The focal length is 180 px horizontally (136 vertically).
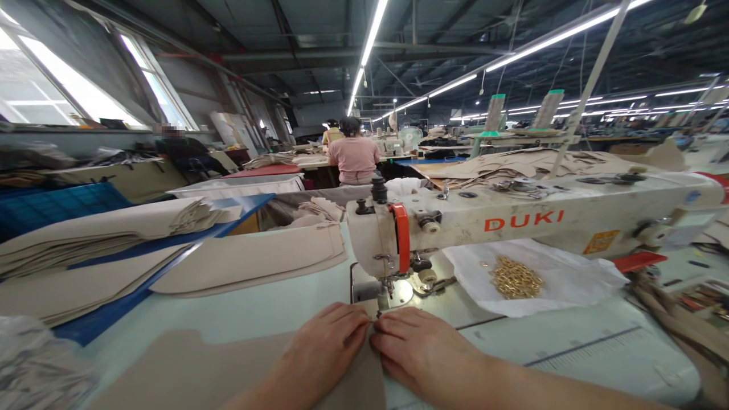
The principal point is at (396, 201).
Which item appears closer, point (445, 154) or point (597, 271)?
point (597, 271)

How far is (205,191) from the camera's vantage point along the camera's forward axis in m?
1.165

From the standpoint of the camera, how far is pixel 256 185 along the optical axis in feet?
3.992

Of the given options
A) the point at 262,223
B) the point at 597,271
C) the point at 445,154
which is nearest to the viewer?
the point at 597,271

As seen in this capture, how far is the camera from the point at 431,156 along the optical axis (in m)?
1.964

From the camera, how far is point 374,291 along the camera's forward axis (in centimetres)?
30.8

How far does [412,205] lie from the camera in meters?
0.205

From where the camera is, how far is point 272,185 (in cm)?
120.1

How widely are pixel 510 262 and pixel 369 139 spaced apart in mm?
1487

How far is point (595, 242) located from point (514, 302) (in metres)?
0.168

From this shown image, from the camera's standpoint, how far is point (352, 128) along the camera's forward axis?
1.465m

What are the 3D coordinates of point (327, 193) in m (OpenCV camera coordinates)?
(-0.370, -0.056, 0.979)

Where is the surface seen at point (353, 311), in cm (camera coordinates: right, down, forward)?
(-5.4, 18.3, 23.0)

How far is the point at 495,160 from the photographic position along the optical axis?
3.175ft

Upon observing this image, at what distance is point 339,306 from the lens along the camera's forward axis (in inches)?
9.24

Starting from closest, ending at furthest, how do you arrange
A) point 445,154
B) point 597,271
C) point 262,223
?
point 597,271 → point 262,223 → point 445,154

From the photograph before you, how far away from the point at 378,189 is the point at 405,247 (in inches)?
3.66

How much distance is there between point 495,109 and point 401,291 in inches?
23.80

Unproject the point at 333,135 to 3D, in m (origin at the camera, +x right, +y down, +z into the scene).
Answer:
(-0.859, -1.211, 2.519)

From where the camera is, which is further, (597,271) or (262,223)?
(262,223)

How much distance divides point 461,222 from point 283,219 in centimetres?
103.7

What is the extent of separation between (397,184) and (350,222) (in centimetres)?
87.5
